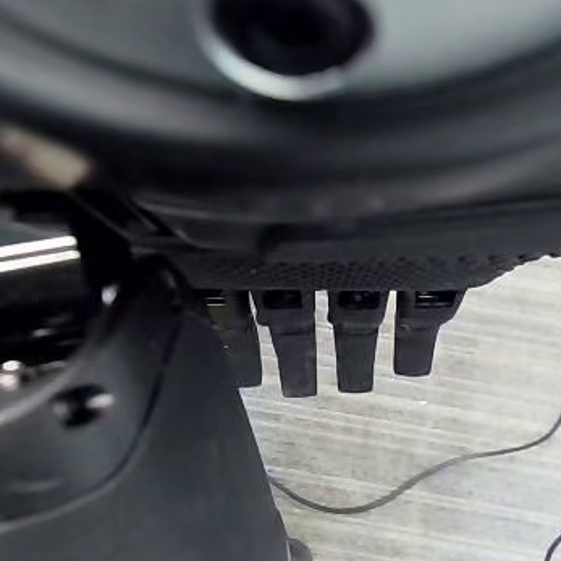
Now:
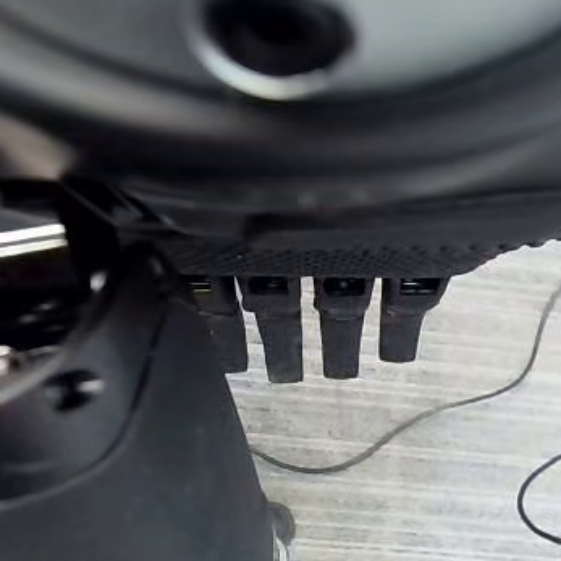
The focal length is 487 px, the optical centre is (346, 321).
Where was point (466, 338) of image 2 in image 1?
[496, 388]
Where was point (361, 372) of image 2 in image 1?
[389, 414]
